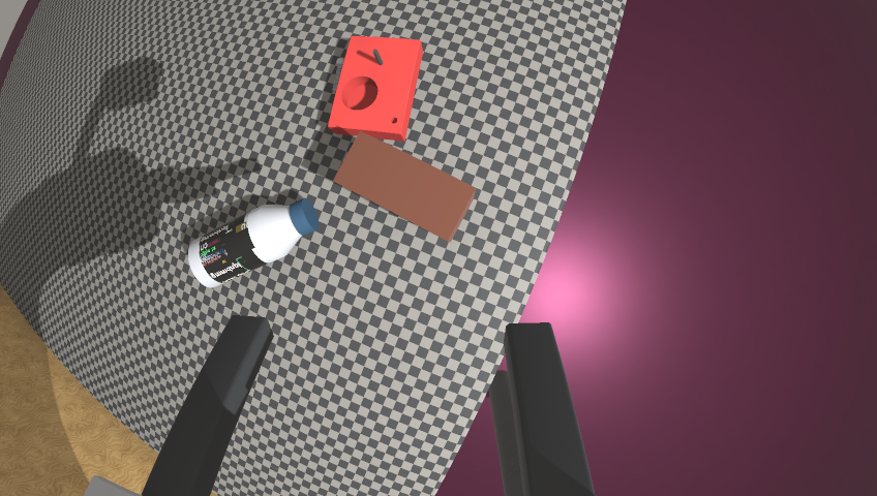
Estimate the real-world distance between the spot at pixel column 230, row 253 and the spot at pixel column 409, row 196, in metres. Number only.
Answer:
0.164
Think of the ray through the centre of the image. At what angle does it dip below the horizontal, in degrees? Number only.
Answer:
86
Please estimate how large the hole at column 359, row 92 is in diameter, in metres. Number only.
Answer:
0.033
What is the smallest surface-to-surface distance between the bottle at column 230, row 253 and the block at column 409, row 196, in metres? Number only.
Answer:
0.037
